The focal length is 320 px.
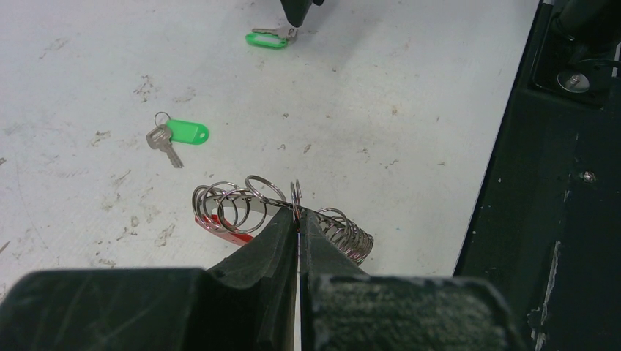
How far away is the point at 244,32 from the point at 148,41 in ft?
0.374

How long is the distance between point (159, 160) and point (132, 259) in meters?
0.094

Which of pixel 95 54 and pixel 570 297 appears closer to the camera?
pixel 570 297

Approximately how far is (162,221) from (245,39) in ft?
0.741

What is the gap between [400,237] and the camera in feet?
0.861

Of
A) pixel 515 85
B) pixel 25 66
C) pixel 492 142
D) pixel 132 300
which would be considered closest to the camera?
pixel 132 300

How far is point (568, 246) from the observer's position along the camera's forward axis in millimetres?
254

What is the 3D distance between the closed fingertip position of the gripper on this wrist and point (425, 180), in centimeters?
17.4

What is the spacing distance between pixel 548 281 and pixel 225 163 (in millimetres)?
285

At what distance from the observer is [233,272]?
7.5 centimetres

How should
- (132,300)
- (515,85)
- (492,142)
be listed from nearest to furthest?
1. (132,300)
2. (492,142)
3. (515,85)

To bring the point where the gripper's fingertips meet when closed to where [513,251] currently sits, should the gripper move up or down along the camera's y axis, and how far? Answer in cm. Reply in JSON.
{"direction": "down", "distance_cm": 4.1}

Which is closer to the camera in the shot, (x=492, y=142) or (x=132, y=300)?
(x=132, y=300)

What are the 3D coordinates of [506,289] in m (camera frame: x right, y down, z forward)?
(0.152, 0.085, 0.241)

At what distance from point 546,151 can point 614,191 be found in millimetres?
61

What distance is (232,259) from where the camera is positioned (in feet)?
0.280

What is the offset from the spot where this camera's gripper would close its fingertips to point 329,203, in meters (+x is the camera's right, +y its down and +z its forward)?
(0.024, 0.004, 0.127)

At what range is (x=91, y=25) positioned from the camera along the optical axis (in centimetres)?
38.7

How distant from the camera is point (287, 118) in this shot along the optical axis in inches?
12.46

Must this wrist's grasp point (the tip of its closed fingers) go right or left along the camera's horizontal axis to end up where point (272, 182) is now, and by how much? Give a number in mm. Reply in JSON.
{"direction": "left", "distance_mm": 28}

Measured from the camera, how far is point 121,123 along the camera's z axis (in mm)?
321

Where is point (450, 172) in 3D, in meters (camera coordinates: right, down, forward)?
(0.128, -0.007, 0.287)

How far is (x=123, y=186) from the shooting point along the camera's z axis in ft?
0.952

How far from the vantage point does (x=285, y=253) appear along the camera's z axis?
0.098m

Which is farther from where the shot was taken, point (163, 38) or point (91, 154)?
point (163, 38)

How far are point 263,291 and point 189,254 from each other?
0.223 metres

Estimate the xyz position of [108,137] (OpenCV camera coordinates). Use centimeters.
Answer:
(-20.0, -4.2, 31.4)
